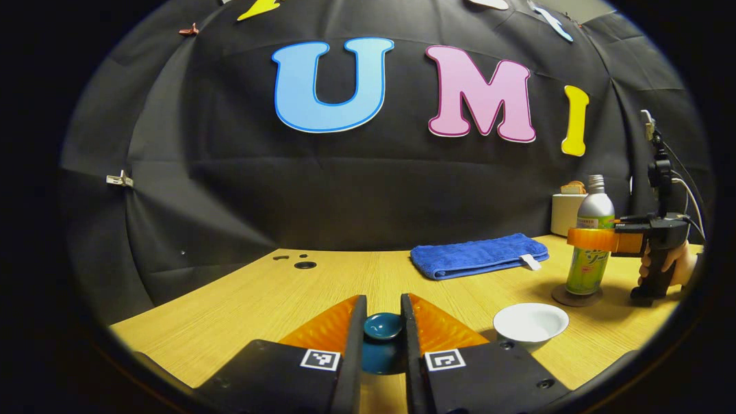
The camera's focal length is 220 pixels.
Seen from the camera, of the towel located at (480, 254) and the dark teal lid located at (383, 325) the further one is the towel.
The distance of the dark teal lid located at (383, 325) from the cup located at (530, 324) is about 6.5 in.
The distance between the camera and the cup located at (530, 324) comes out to 5.7 in.
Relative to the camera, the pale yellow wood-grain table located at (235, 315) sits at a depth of 9.4 in.
